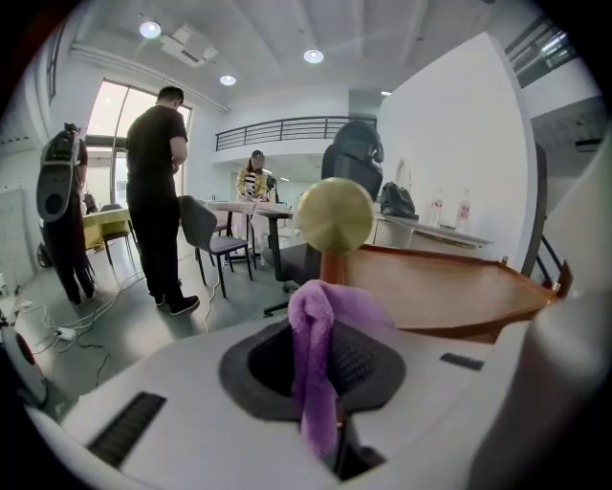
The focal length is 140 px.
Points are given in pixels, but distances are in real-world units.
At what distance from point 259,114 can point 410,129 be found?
4541 mm

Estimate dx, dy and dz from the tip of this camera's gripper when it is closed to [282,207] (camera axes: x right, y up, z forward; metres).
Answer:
(-0.275, 0.489, 1.504)

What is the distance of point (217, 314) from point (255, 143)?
191.11 inches

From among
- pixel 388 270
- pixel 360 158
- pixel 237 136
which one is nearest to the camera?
pixel 388 270

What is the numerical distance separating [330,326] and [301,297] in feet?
0.09

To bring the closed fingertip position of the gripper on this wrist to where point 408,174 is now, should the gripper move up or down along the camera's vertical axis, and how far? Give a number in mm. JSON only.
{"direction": "up", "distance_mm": 885}

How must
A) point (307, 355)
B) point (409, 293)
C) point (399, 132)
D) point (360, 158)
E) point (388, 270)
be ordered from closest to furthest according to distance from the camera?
point (307, 355) → point (409, 293) → point (388, 270) → point (360, 158) → point (399, 132)

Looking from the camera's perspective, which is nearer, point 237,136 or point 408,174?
point 408,174

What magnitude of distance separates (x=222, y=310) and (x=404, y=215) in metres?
1.36

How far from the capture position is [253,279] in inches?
52.29

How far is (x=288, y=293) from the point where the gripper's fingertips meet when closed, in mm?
1099

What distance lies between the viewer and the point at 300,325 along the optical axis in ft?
0.29

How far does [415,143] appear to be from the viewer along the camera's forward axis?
1.17m

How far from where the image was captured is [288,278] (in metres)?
0.69

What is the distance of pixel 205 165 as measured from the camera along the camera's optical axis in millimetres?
4096

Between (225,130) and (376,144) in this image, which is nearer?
(376,144)

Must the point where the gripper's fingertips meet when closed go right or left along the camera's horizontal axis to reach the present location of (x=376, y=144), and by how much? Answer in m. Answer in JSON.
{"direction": "right", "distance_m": 0.278}

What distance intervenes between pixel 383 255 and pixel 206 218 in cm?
98.7

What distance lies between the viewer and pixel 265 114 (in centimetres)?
352.3

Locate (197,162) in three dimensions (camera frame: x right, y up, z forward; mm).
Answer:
(-3660, 2803, 3802)

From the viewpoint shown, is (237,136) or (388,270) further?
(237,136)

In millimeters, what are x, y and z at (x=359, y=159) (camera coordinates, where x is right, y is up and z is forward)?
(197, 318, 471)

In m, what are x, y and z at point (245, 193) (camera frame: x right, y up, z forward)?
(-0.805, 0.683, 1.778)

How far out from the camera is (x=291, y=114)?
11.109ft

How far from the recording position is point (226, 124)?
388.4 centimetres

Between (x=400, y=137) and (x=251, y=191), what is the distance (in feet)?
7.39

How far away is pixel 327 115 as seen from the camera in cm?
321.4
